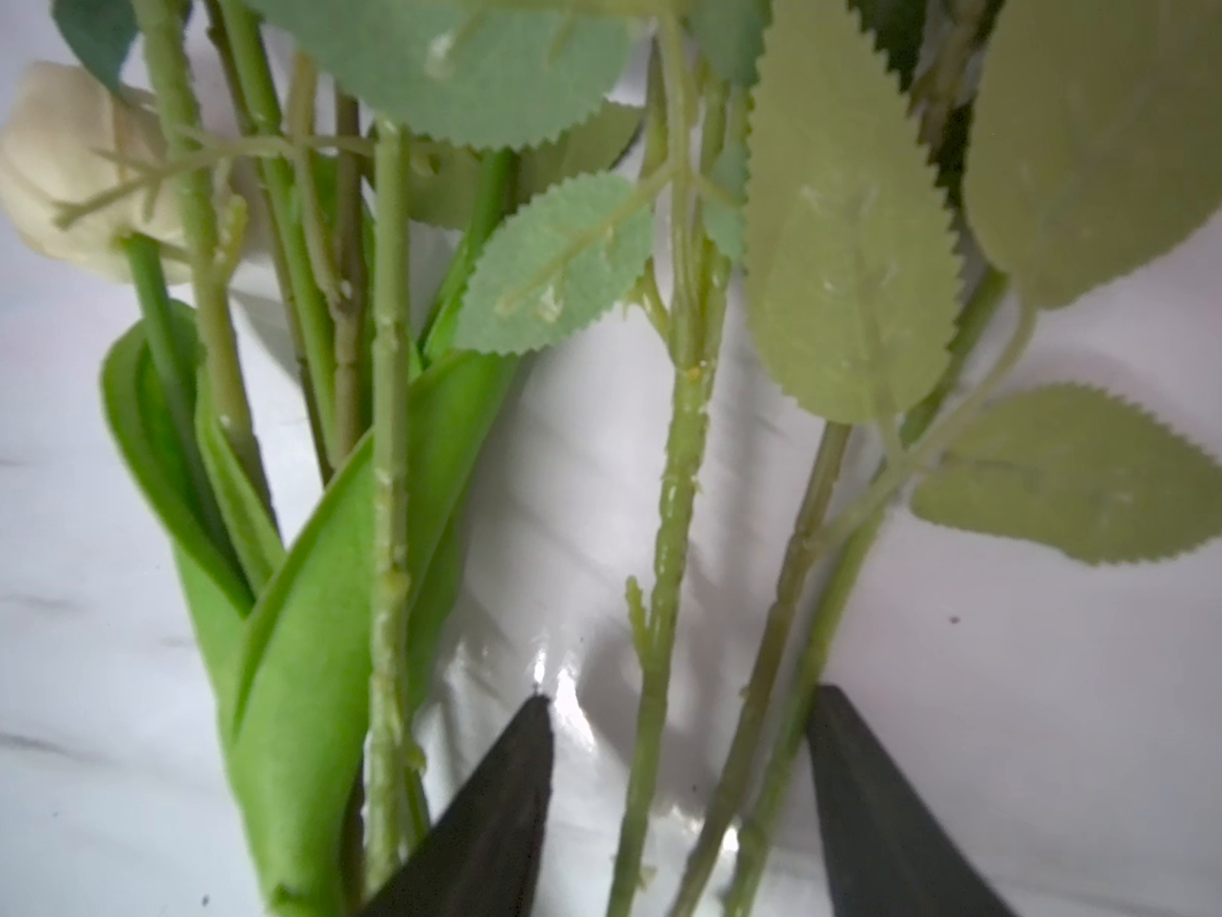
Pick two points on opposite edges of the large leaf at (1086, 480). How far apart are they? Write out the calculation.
True span ≈ 2.4 cm
Endpoints: (1067, 554), (1109, 395)
Span in pixels = √((1109 - 1067)² + (554 - 395)²) = 164 px
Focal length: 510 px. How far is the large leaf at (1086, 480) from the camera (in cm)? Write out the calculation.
Distance = focal length × true span / span in pixels = 510 × 2.4 / 164 = 7.5 cm
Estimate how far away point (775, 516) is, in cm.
9.9
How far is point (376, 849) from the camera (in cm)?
8.3
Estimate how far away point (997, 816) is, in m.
0.091
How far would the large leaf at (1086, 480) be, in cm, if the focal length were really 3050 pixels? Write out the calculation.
Distance = focal length × true span / span in pixels = 3050 × 2.4 / 164 = 44.6 cm
